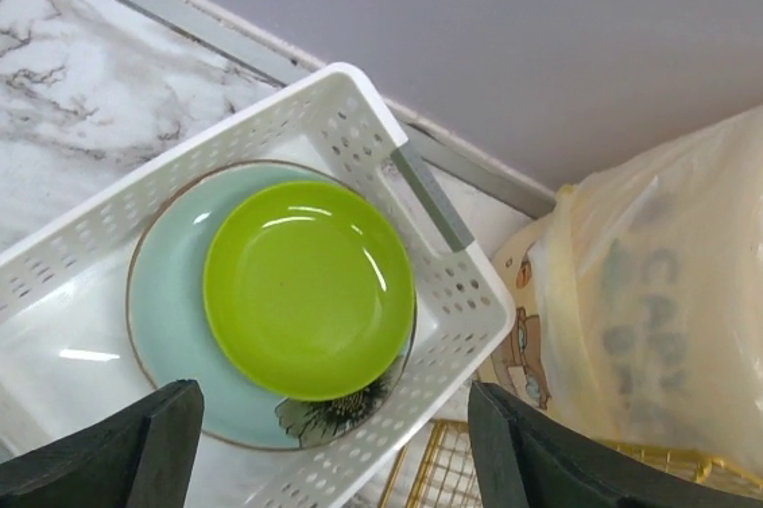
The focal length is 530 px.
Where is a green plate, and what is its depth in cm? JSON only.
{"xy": [309, 290], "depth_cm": 37.4}
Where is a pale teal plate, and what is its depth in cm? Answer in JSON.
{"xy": [174, 344], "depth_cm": 33.5}
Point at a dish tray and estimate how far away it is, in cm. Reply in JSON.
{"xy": [27, 357], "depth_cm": 31.8}
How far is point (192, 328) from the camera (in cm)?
34.2
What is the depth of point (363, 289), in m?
0.388
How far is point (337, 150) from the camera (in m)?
0.380
